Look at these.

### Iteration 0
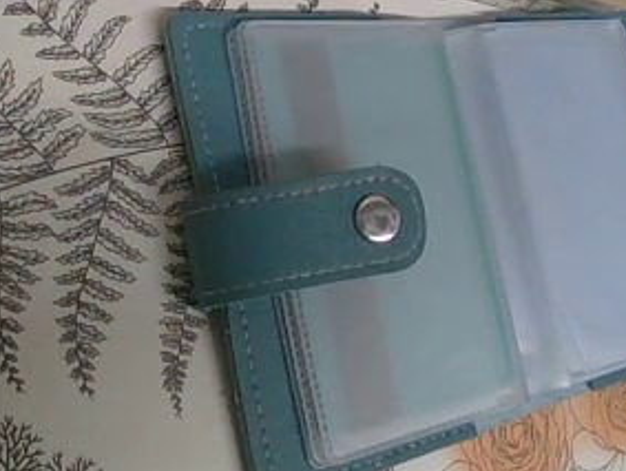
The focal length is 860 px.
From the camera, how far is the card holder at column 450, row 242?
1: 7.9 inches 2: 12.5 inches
1
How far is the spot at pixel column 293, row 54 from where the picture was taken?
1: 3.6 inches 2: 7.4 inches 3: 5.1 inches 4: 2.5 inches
2
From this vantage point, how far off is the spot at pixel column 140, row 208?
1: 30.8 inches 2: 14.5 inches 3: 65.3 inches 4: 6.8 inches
4

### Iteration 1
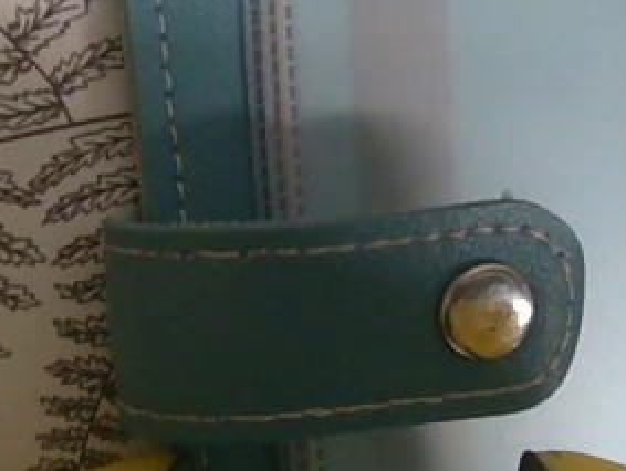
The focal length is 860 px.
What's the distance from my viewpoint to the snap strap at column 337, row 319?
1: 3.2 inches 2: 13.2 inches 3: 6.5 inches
1
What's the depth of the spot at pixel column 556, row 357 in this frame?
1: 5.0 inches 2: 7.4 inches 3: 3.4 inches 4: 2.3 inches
3
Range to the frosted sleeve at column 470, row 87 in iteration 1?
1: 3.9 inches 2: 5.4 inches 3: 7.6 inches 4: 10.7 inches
1
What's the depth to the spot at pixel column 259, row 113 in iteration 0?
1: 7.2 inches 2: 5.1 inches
1

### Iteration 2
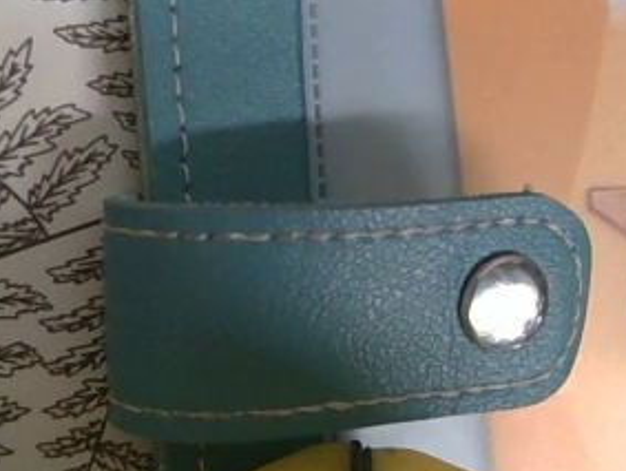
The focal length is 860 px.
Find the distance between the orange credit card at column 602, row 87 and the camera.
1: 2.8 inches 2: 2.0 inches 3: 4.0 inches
3
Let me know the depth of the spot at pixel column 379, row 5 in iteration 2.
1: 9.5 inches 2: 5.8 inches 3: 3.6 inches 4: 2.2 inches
3
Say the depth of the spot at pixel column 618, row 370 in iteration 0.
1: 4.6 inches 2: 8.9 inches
2
